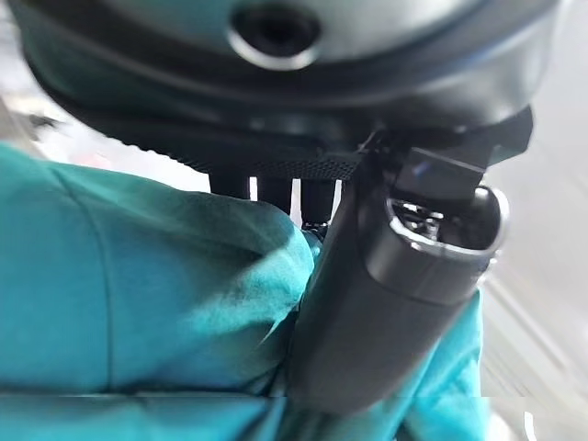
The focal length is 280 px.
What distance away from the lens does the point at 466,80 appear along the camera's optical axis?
0.048 m

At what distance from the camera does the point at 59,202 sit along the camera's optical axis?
0.080 meters

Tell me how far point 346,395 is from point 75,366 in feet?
0.229

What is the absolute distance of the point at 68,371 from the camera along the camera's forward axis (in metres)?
0.065

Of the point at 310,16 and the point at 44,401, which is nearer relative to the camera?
the point at 310,16

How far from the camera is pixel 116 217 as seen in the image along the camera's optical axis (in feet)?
0.267

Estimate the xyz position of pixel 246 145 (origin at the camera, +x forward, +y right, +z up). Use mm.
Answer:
(66, -14, 20)

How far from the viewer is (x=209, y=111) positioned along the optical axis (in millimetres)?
57

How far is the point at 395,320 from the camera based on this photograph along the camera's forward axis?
0.223 ft

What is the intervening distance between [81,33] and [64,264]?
0.057 meters

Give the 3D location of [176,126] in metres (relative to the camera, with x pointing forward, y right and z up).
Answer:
(0.062, -0.029, 0.023)

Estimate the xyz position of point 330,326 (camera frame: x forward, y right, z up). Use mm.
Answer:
(74, 6, -25)

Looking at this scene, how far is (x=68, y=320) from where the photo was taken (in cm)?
6.7

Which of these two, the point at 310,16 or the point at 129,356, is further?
the point at 129,356

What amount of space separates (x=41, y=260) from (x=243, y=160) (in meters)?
0.057

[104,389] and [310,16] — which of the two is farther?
[104,389]

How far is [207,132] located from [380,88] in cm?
3.8

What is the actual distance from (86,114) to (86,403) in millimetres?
66

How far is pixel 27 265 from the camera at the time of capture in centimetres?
6.8

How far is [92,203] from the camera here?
0.082 metres

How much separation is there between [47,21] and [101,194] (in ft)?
0.179
